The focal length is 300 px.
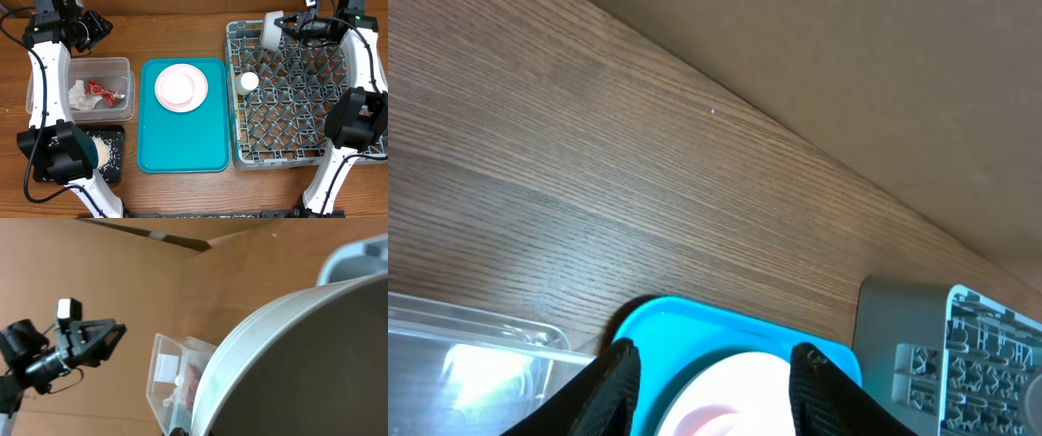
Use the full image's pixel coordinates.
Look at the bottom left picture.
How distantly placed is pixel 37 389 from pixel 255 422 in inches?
21.58

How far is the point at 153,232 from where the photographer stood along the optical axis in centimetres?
107.5

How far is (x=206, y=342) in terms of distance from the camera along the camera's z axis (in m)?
0.744

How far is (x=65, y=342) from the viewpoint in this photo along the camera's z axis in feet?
1.697

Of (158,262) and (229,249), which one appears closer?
(229,249)

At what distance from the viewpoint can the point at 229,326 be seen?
0.629 metres

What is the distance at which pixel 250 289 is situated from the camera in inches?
22.54

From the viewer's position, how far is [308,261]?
1.382 feet

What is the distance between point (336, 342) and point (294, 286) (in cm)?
33.5

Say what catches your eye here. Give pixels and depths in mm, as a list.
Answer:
- bowl (341, 382): 133 mm

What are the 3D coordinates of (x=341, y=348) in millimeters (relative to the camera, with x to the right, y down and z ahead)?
(62, 9, 126)

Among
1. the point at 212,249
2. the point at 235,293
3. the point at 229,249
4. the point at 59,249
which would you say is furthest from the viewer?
the point at 59,249

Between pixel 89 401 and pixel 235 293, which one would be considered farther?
pixel 89 401

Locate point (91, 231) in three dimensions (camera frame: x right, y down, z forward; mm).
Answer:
(-344, -321, 1011)

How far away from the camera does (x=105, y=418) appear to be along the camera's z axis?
1113 millimetres

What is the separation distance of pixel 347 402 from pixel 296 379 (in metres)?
0.031

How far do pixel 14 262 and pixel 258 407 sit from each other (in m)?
1.042

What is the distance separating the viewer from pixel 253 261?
582 millimetres
